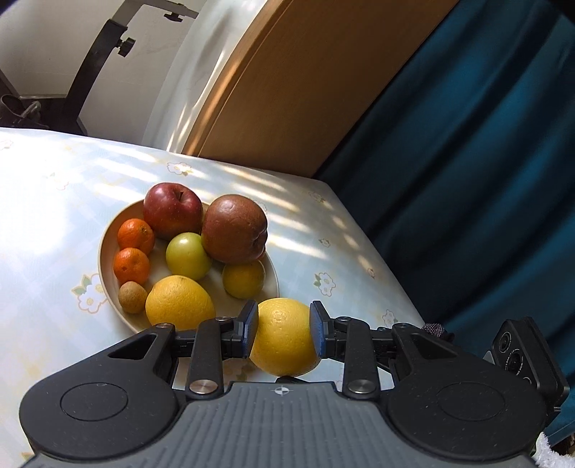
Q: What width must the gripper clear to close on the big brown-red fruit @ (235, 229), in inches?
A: 2.4
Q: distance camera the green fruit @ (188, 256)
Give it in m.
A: 0.239
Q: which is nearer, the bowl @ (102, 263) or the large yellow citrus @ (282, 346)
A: large yellow citrus
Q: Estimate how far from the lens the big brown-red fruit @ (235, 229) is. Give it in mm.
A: 228
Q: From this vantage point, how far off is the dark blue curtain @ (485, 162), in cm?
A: 44.1
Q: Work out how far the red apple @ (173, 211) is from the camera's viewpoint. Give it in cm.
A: 24.6
